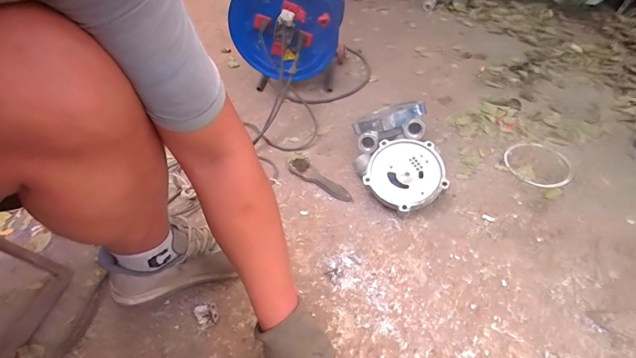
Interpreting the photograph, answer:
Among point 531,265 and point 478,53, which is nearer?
point 531,265

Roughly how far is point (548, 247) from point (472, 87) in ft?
1.845

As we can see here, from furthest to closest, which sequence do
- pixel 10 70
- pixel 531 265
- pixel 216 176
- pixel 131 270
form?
1. pixel 531 265
2. pixel 131 270
3. pixel 216 176
4. pixel 10 70

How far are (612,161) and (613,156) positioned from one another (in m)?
0.020

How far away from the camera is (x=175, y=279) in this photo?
0.615 meters

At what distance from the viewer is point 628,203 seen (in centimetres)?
72.0

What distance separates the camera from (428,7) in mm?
1421

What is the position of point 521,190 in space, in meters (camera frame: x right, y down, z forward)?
(0.458, 0.025, 0.763)

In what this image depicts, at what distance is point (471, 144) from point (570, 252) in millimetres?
336

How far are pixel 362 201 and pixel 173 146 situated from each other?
50.9cm

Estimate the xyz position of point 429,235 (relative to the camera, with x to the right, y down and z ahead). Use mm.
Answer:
(236, 118, 716)

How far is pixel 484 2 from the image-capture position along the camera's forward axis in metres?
1.332

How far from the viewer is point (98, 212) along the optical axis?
1.085 feet

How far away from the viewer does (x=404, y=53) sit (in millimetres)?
1275

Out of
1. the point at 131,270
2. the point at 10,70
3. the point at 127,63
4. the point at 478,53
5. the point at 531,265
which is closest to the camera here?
the point at 10,70

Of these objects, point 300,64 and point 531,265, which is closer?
point 531,265

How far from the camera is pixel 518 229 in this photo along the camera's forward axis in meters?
0.708

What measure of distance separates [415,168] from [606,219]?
39.6cm

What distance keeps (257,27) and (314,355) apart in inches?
33.98

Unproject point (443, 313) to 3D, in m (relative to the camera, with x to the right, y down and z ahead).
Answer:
(0.224, 0.240, 0.605)

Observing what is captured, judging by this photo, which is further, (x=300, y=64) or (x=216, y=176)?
(x=300, y=64)

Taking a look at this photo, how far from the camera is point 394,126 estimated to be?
80.5 cm

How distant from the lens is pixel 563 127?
895mm
